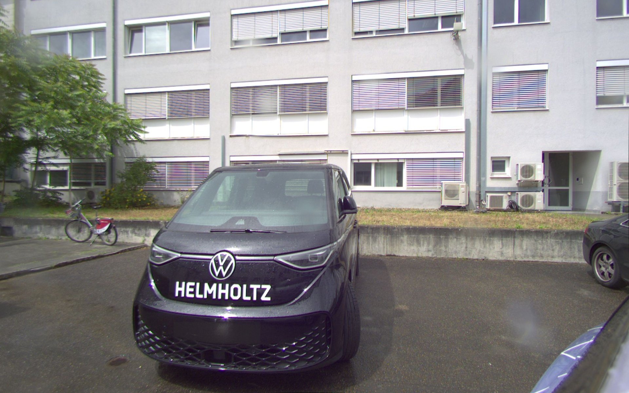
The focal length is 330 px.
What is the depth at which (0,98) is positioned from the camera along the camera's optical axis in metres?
12.3

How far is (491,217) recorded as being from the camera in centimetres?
932

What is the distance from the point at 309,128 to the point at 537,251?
29.8 feet

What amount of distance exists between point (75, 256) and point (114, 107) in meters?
7.59

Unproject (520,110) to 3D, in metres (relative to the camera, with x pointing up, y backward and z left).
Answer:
(2.91, -11.93, -7.70)

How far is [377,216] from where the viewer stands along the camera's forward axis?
30.9 feet

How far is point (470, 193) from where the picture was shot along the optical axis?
40.3 feet

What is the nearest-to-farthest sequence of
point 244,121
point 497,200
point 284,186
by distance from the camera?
point 284,186 < point 497,200 < point 244,121

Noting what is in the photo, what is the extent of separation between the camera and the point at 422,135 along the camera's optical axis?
12601 mm

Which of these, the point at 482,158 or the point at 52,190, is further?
the point at 52,190

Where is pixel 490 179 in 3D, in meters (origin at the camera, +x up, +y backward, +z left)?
(0.47, -12.17, -6.74)

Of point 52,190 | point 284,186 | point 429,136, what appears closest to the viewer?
point 284,186

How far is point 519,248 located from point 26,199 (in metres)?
16.1

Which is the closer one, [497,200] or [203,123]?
[497,200]

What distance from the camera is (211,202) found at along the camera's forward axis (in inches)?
153

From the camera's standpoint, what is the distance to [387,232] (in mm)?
7535

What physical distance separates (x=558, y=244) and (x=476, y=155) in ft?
19.6

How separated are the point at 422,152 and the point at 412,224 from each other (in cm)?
593

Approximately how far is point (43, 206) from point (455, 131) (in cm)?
1623

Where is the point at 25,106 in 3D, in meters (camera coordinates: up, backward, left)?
(2.68, -10.49, 9.20)

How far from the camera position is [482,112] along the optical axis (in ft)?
39.9

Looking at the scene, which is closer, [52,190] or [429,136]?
[429,136]

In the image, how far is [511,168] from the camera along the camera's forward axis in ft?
39.6
